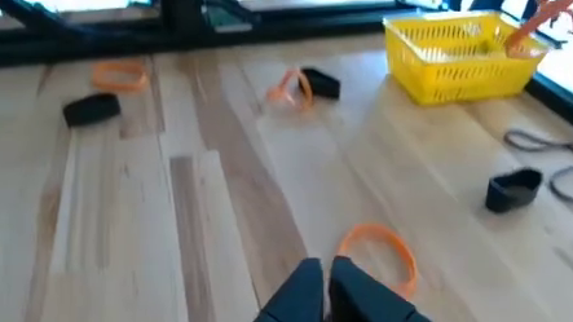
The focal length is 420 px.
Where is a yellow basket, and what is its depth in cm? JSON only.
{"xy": [450, 62], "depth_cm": 41.6}
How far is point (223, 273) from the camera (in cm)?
28.6
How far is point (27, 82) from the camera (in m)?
0.471
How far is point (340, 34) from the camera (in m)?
0.586
